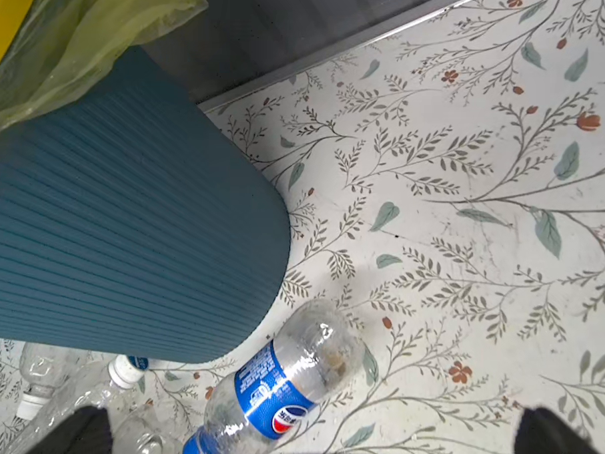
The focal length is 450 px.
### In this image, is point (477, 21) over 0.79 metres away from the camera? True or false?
false

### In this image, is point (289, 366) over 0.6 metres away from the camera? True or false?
false

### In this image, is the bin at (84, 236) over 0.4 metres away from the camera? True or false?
false

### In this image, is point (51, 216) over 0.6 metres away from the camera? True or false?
false

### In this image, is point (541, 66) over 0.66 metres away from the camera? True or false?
false

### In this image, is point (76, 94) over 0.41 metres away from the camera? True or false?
false

